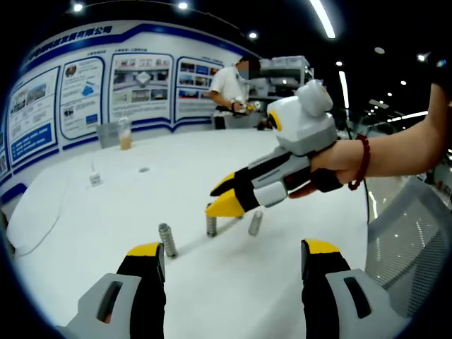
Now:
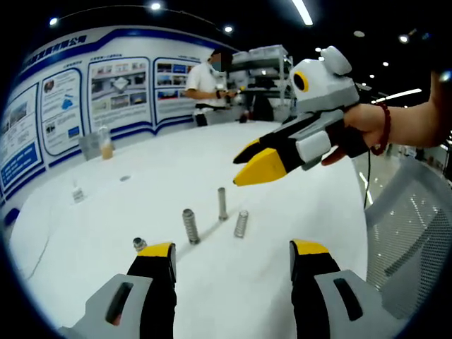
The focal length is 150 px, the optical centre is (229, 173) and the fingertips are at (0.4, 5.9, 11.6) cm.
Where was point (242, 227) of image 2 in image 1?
[256, 226]
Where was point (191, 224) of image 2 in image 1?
[211, 218]
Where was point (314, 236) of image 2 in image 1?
[325, 238]
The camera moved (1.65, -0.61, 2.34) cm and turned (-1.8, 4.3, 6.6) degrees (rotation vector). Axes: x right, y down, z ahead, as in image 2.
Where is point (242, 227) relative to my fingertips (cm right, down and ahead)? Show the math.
Same point in image 1: (256, 226)
Lens distortion: too large to triangulate
Depth by eye: about 21.6 cm
Right of the camera: about 1.9 cm
Down from the camera: about 8.3 cm
Offset = (right, down, depth) - fingertips = (1.9, 8.3, 21.6) - (0.4, 5.9, 11.6) = (1.5, 2.4, 10.0) cm
Is that point where the fingertips would close? no
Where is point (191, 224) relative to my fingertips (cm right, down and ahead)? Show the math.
Same point in image 1: (211, 218)
Lens distortion: too large to triangulate
Depth by eye: about 18.3 cm
Right of the camera: about -5.1 cm
Down from the camera: about 6.8 cm
Offset = (right, down, depth) - fingertips = (-5.1, 6.8, 18.3) - (0.4, 5.9, 11.6) = (-5.5, 0.9, 6.7) cm
Is that point where the fingertips would close? no
